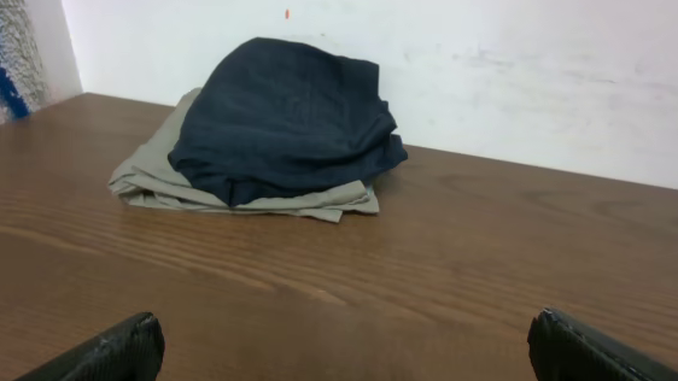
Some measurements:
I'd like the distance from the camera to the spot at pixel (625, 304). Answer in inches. 13.9 inches
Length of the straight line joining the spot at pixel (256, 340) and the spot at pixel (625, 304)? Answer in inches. 13.2 inches
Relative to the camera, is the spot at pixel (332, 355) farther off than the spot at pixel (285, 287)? No
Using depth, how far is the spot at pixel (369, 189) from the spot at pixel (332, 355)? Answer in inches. 7.9 inches
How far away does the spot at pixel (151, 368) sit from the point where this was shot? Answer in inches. 3.6 inches
